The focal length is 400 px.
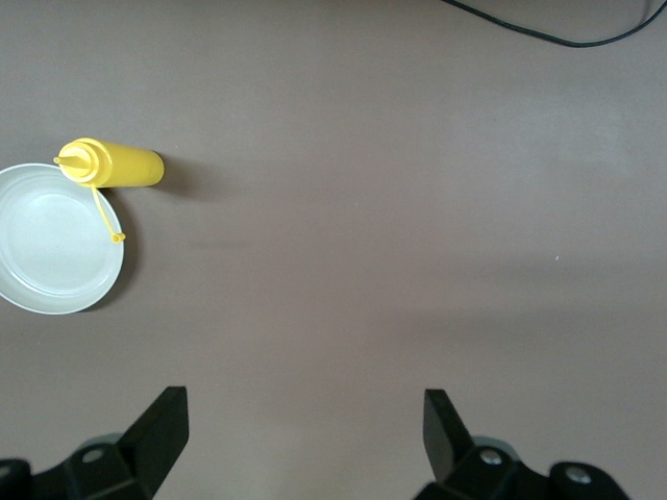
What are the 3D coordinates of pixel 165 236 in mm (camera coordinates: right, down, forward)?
(-230, -20, 542)

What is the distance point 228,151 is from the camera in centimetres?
52.3

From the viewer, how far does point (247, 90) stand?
1.672 feet

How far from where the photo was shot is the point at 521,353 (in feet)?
1.910

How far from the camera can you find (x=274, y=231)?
54.3 centimetres

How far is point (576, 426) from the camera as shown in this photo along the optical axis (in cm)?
60.6

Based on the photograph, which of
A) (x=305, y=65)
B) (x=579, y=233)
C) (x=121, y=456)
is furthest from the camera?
(x=579, y=233)

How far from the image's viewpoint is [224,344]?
0.572 m

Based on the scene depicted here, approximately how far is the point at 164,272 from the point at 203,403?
0.203 m

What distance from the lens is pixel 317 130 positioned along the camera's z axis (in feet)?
1.707

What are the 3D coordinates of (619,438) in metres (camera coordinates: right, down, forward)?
(0.433, 0.285, 0.610)

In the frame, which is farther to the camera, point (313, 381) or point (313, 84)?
point (313, 381)

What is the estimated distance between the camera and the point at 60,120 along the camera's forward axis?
1.685 ft

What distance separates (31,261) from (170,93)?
0.294 metres

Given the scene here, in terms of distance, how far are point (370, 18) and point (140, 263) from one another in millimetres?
439

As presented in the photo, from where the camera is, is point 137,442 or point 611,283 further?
point 611,283

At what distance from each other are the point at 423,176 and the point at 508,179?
0.114m

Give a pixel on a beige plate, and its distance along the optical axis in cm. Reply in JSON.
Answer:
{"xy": [52, 240], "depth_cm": 53.3}
